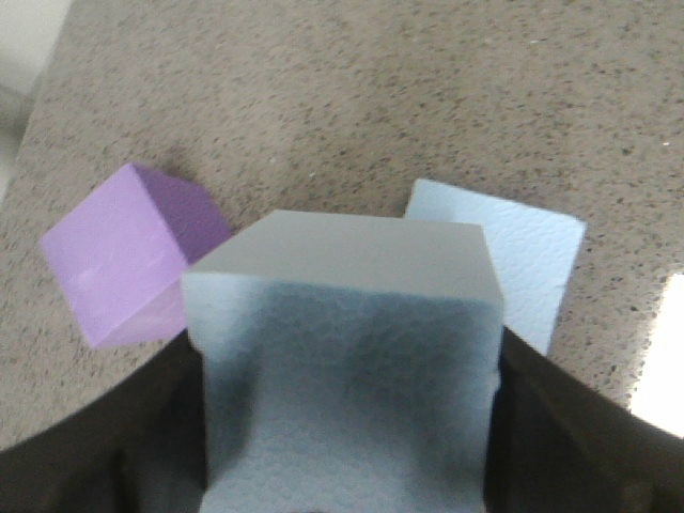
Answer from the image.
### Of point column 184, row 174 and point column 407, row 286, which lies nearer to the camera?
Of point column 184, row 174 and point column 407, row 286, the one in front from the camera's view is point column 407, row 286.

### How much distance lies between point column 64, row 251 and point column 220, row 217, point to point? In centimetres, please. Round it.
Point column 220, row 217 lies at a distance from point column 64, row 251 of about 8 cm.

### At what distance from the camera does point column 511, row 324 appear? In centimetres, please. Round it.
The camera sees point column 511, row 324 at a depth of 17 cm.

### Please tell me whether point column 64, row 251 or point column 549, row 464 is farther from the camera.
From the camera's viewpoint, the farther of point column 64, row 251 and point column 549, row 464 is point column 64, row 251.

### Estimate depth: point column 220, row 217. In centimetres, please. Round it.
From the viewpoint of this photo, point column 220, row 217 is 28 cm away.

